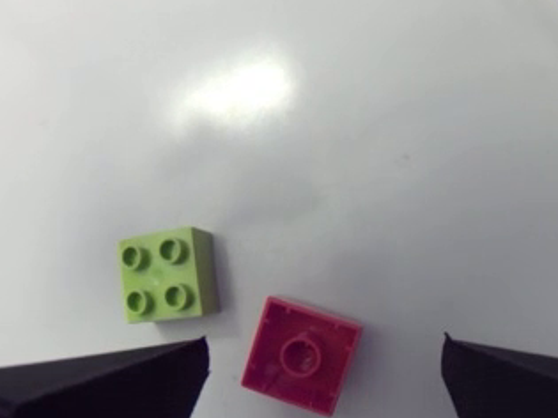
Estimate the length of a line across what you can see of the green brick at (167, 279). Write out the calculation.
Actual size ≈ 3.1 cm
Endpoints: (163, 230), (171, 319)
Apparent size = sqrt((171 - 163)^2 + (319 - 230)^2) = 89 px
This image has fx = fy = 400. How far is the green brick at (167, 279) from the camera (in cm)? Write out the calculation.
Distance from the camera = focal length * actual size / apparent size = 400 * 3.1 / 89 = 13.9 cm
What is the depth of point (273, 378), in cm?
12.9
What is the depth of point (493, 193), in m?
0.14
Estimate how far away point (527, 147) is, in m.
0.14
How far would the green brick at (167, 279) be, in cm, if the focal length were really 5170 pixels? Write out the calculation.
Distance from the camera = focal length * actual size / apparent size = 5170 * 3.1 / 89 = 180.1 cm
